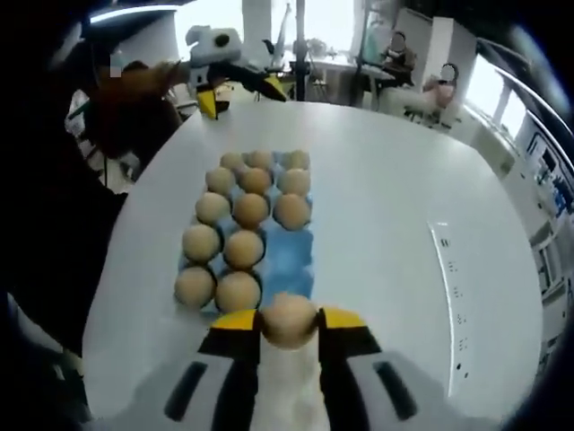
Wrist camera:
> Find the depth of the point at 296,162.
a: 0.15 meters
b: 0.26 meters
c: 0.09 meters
b
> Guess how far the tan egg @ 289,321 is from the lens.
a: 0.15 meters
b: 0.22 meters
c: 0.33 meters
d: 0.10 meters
d
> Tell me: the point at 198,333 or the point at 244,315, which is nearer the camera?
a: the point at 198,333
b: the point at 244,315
b
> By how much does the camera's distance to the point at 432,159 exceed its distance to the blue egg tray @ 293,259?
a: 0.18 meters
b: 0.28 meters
a
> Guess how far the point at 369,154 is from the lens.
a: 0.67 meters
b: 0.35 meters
b
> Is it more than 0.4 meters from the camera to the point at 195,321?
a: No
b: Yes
a
